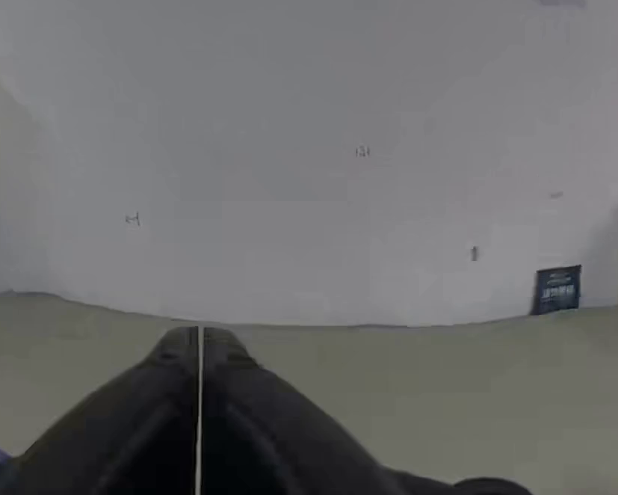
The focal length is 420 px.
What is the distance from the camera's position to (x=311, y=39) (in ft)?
3.500

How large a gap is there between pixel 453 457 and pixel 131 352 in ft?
2.268

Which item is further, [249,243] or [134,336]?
[249,243]

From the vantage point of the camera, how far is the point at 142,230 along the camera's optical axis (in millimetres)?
1162

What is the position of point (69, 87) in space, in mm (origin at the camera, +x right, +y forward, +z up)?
(-716, 1066, 470)

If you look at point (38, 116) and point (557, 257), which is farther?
point (557, 257)

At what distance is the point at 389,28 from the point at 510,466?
1.056 meters

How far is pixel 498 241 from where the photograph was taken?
120.5 centimetres

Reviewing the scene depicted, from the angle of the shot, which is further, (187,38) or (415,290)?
(415,290)

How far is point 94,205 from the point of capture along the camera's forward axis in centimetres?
114.3

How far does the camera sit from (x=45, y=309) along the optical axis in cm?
105.4

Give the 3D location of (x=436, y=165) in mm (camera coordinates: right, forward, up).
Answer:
(362, 1153, 212)

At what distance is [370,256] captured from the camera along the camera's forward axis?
1.194 m

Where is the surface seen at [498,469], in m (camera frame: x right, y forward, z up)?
(0.303, 0.579, -0.347)

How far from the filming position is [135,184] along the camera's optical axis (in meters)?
1.134

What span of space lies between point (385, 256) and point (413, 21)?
0.660 meters

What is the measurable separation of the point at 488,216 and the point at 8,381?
125.0cm

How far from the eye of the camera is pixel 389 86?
1.103 meters

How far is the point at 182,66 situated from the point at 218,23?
162 mm

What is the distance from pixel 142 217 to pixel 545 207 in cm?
120.0

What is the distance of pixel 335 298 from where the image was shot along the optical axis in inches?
47.77
